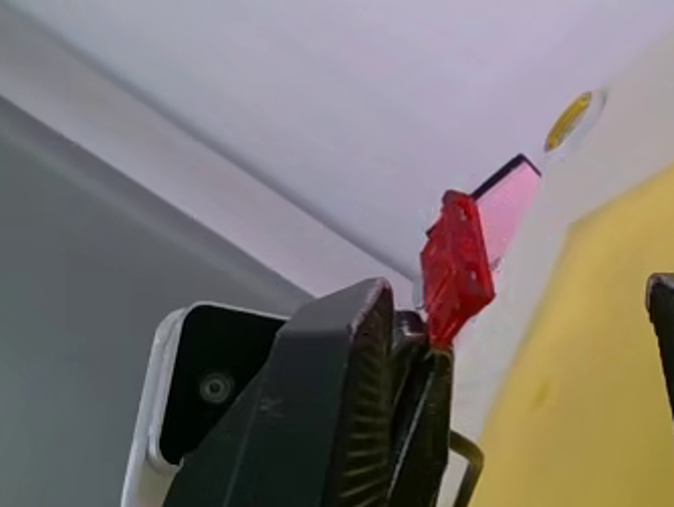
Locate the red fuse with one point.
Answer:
[455, 269]

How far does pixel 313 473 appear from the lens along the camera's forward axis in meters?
0.06

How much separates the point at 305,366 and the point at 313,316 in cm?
1.1

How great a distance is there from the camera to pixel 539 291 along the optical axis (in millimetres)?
621

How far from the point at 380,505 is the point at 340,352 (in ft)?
0.05

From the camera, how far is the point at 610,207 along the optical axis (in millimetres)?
595

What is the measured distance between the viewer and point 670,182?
514 mm

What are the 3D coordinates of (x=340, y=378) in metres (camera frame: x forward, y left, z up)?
(0.072, -0.001, -0.011)

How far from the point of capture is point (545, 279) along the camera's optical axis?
62.3cm

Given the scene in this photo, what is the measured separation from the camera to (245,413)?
70 mm

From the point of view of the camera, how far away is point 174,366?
0.22 metres

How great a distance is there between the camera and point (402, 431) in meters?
0.12

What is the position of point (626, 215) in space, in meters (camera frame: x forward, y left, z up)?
(0.553, -0.209, 0.027)
